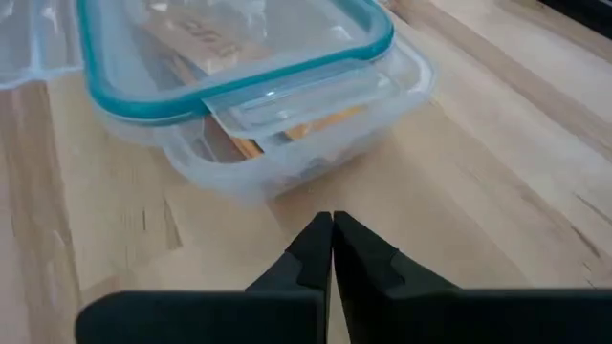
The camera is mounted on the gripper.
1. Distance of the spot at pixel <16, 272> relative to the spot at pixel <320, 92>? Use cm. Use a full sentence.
The real-world distance between the spot at pixel <320, 92> and the spot at pixel <16, 272> is approximately 16 cm.
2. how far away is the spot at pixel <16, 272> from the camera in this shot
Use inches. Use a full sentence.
From where the picture was taken, the spot at pixel <16, 272> is about 5 in away.
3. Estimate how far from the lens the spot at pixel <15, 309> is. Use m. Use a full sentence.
In this image, the depth of the spot at pixel <15, 309> is roughly 0.13 m.
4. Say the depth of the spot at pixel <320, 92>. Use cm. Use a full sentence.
The camera sees the spot at pixel <320, 92> at a depth of 17 cm.
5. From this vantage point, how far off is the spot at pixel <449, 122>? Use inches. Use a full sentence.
Looking through the camera, the spot at pixel <449, 122> is about 8 in away.
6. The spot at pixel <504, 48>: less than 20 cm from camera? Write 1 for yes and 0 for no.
0
